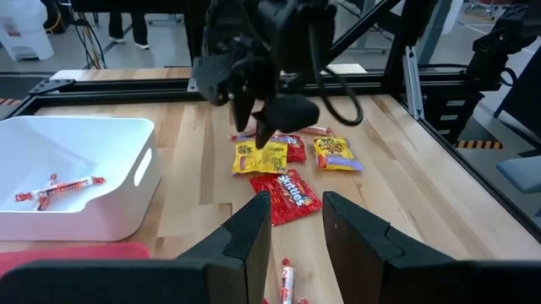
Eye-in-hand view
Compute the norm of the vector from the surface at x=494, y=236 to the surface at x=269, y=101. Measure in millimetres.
Approximately 319 millimetres.
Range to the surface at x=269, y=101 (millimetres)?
I'd estimate 323 millimetres.
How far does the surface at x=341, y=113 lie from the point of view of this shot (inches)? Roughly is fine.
Looks like 22 inches.
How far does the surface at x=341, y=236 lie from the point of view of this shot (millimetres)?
It's roughly 84 millimetres from the lens.
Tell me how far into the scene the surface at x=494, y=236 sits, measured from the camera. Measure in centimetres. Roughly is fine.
Estimated at 33 centimetres.
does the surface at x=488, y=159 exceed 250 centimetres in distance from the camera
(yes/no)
No
